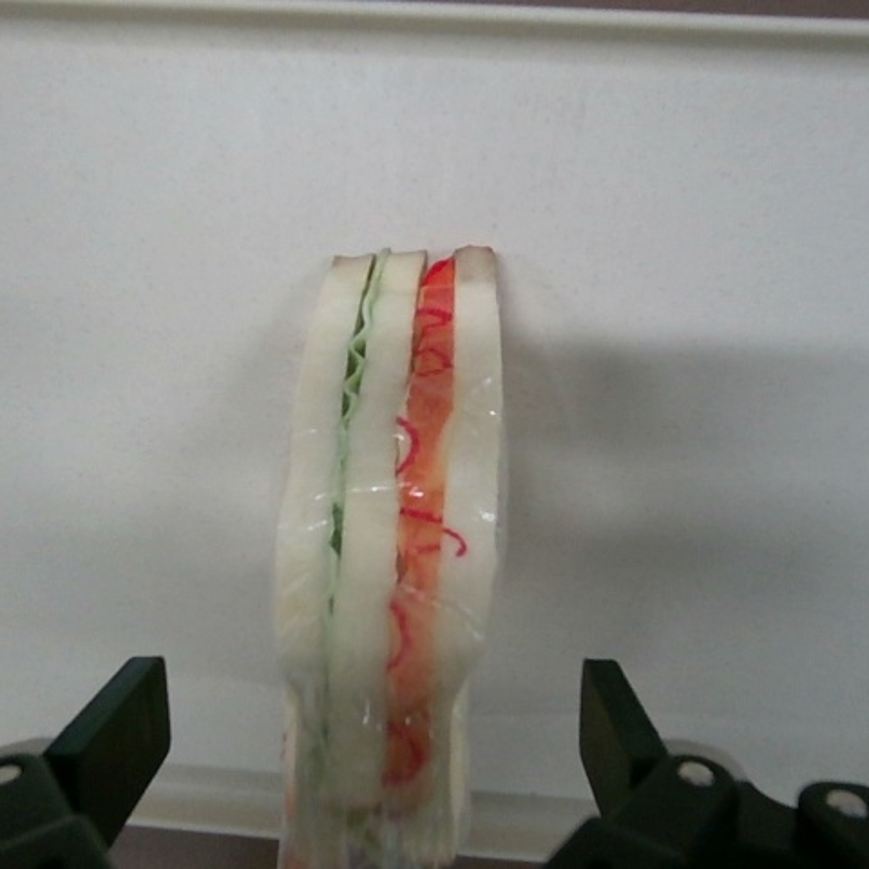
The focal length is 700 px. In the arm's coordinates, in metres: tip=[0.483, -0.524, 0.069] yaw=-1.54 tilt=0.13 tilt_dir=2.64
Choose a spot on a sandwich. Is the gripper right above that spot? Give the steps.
Sandwich: pixel (391, 560)
Where the gripper would land: (380, 668)
Gap right in the picture ≈ 0.004 m
Gap up in the picture ≈ 0.030 m
Picture right, in the arm's axes = (cos(yaw), sin(yaw)) = (cos(-1.54), sin(-1.54)) = (0.031, -1.000)
Picture up, in the arm's axes = (-sin(yaw), cos(yaw)) = (1.000, 0.031)
Move = gap right × picture right + gap up × picture up = 0.004 × (0.031, -1.000) + 0.030 × (1.000, 0.031) = (0.030, -0.003) m
New position = tip + move = (0.483, -0.524) + (0.030, -0.003) = (0.513, -0.527) m
Length of the move = √(0.030² + (-0.003)²) = 0.030 m
Lined up (within 0.02 m)? 0.030 ≥ 0.02, so no
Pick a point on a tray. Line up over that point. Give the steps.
Tray: pixel (754, 362)
Where the gripper would land: (380, 668)
Gap right in the picture ≈ 0.103 m
Gap up in the picture ≈ 0.061 m
Picture right, in the arm's axes = (cos(yaw), sin(yaw)) = (cos(-1.54), sin(-1.54)) = (0.031, -1.000)
Picture up, in the arm's axes = (-sin(yaw), cos(yaw)) = (1.000, 0.031)
Move = gap right × picture right + gap up × picture up = 0.103 × (0.031, -1.000) + 0.061 × (1.000, 0.031) = (0.064, -0.101) m
New position = tip + move = (0.483, -0.524) + (0.064, -0.101) = (0.547, -0.625) m
Length of the move = √(0.064² + (-0.101)²) = 0.120 m
Lined up before the move (within 0.02 m)? 0.120 ≥ 0.02, so no
